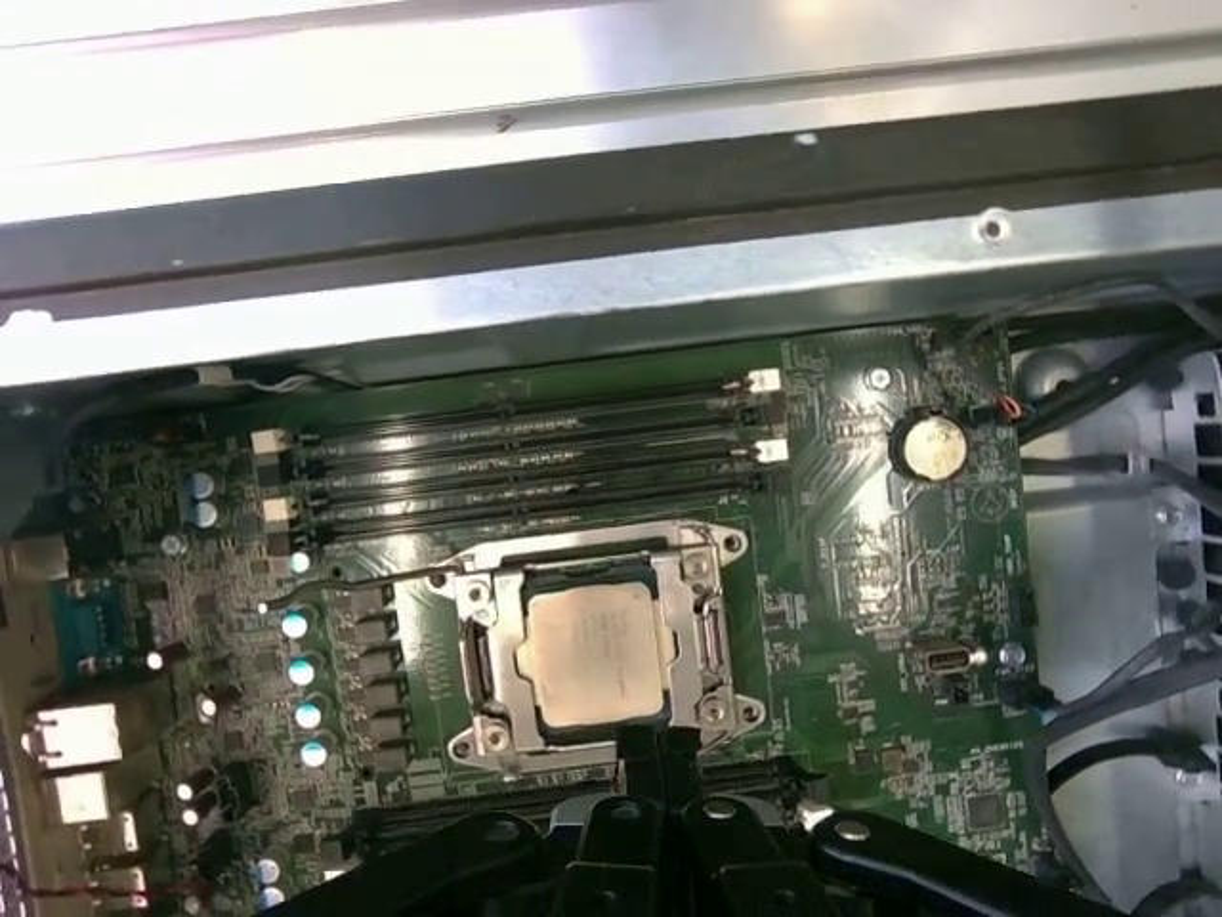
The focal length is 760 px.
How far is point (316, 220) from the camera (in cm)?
8.8
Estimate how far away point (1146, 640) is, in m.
0.262
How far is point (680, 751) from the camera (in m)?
0.141
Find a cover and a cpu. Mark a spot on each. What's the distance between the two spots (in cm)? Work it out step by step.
Cover: pixel (703, 639), depth ≈ 23.8 cm
Cpu: pixel (590, 654), depth ≈ 23.5 cm
Offset in the image plane ≈ 3.6 cm
Depth offset = 23.8 - 23.5 = 0.3 cm
Straight-line distance = √(offset in the image plane² + depth offset²) = √(3.6² + 0.3²) = 3.6 cm
